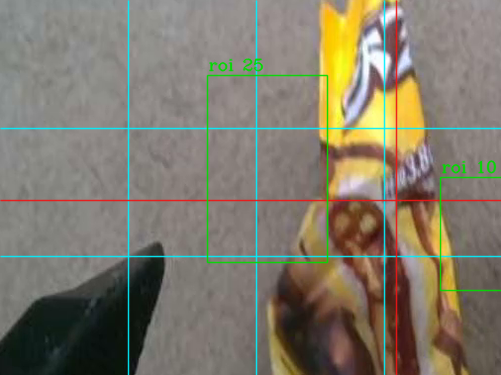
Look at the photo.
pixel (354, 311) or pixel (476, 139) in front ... Pixel (354, 311).
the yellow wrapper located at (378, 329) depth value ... 12.6 centimetres.
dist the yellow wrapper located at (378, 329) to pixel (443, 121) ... 8.4 centimetres.
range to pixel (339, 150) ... 13.8 centimetres.
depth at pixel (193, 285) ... 18.1 centimetres.
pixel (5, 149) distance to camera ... 21.6 centimetres.
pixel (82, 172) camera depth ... 20.6 centimetres.
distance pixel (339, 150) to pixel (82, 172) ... 11.3 centimetres.
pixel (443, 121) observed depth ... 18.1 centimetres.
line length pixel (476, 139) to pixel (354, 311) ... 8.7 centimetres.
